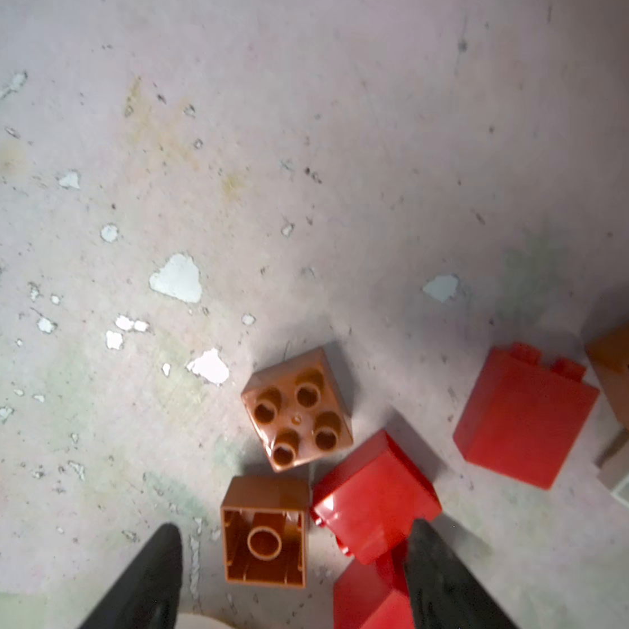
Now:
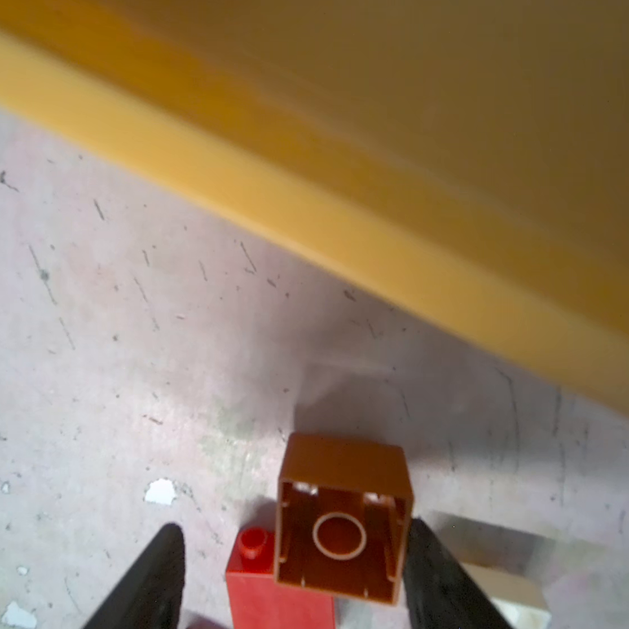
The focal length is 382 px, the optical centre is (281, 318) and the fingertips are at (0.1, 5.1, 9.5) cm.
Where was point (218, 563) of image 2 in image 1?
[454, 372]
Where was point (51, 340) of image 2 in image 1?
[429, 106]
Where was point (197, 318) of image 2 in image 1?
[574, 142]
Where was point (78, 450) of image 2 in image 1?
[387, 219]
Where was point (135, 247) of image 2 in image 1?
[559, 58]
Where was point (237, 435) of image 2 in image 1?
[544, 258]
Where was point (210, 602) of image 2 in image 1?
[421, 408]
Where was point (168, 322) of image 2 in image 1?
[547, 135]
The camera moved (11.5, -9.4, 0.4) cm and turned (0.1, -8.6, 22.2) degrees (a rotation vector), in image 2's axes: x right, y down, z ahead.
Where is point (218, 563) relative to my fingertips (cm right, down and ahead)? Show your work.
Match in image 1: (454, 372)
Lens distortion: small
Corrected for the turn = (454, 372) rotated by (-0.1, 8.6, -22.2) degrees = (536, 290)
Shift in x = 536 − 218 = 318 px
Pixels from centre = 536 − 281 = 255 px
Depth = (focal length × move right − pixels from centre × move ahead) ÷ shift = (382 × 11.5 − 255 × 0.4) ÷ 318 = (4393 − 102) ÷ 318 = 4291 ÷ 318 = 13.5 cm
Right of the camera ≈ -2.3 cm
Down from the camera ≈ 8.1 cm
Offset = (right, down, depth) − fingertips = (-2.3, 8.1, 13.5) − (0.1, 5.1, 9.5) = (-2.4, 3.0, 4.0) cm
Between the fingers? no
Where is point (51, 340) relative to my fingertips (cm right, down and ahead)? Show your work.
Match in image 1: (429, 106)
Lens distortion: small
Corrected for the turn = (429, 106) rotated by (-0.1, 8.6, -22.2) degrees = (398, 42)
Shift in x = 398 − 51 = 347 px
Pixels from centre = 398 − 281 = 117 px
Depth = (focal length × move right − pixels from centre × move ahead) ÷ shift = (382 × 11.5 − 117 × 0.4) ÷ 347 = (4393 − 46.8) ÷ 347 = 4346.2 ÷ 347 = 12.5 cm
Right of the camera = (x − centre x) × depth ÷ focal length = (51 − 281) × 12.5 ÷ 382 = -7.5 cm
Down from the camera = (y − centre y) × depth ÷ focal length = (340 − 318) × 12.5 ÷ 382 = 0.7 cm
Offset = (right, down, depth) − fingertips = (-7.5, 0.7, 12.5) − (0.1, 5.1, 9.5) = (-7.6, -4.4, 3.0) cm
Between the fingers? no
